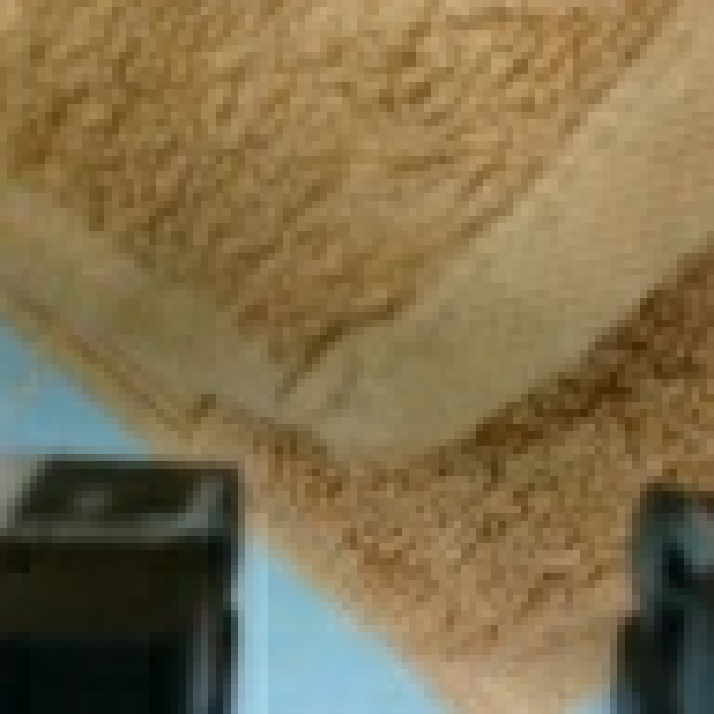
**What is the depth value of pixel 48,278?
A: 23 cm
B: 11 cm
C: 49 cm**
B

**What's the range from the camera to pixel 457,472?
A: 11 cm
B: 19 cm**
A

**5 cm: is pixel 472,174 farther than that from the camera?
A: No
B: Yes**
B

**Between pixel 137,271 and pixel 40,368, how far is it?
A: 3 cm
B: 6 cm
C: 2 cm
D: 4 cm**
C

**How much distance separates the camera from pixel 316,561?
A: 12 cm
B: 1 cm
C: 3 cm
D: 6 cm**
A

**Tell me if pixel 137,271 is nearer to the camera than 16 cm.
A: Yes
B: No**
A

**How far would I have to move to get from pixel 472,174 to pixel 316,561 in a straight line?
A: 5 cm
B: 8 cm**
A

